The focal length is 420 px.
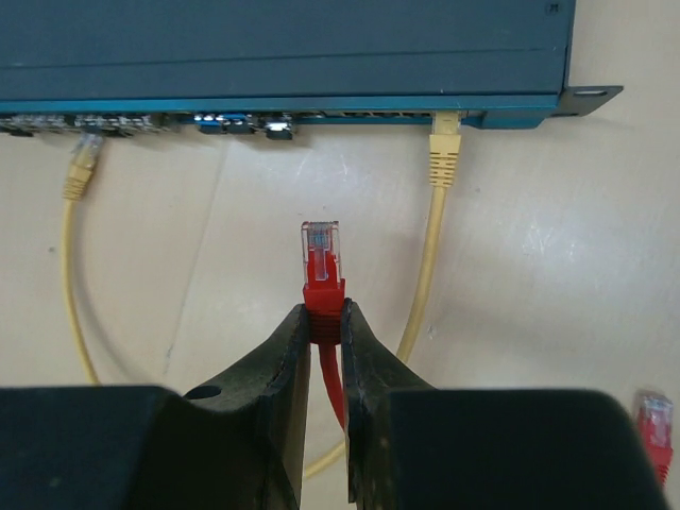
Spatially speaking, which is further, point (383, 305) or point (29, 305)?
point (29, 305)

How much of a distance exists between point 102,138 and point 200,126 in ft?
0.289

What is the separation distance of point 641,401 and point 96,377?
304mm

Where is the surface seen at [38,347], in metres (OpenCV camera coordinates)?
(-0.204, 0.060, 0.279)

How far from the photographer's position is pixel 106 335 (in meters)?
0.264

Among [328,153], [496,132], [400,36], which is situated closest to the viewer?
[400,36]

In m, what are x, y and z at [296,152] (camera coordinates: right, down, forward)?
(-0.024, -0.056, 0.221)

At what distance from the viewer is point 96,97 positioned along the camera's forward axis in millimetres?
198

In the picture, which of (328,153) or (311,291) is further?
(328,153)

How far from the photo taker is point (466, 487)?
0.029 m

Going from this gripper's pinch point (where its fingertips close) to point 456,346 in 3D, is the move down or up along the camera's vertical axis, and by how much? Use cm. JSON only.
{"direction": "down", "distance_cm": 2.6}

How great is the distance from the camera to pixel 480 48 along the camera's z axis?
6.20 inches

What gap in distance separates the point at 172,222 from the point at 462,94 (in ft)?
0.566

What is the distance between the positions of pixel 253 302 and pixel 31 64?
162 mm

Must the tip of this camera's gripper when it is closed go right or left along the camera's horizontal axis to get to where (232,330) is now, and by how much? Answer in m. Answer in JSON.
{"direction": "left", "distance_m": 0.058}

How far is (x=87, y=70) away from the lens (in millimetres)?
197

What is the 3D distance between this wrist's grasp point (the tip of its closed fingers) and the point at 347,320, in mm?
29

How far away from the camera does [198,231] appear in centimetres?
24.0

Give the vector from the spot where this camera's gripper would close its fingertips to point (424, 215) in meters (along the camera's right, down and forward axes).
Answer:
(0.046, -0.041, 0.059)

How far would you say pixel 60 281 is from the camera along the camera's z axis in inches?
10.57

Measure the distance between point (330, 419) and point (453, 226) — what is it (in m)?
0.123

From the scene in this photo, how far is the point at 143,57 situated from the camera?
0.190 metres

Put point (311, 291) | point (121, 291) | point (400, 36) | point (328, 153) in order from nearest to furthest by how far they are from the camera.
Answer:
point (311, 291), point (400, 36), point (328, 153), point (121, 291)

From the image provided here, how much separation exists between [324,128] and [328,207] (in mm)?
41

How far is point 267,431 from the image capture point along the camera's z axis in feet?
0.199

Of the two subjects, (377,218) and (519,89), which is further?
(377,218)

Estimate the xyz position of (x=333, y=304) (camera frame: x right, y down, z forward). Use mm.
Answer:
(-3, 15, 138)
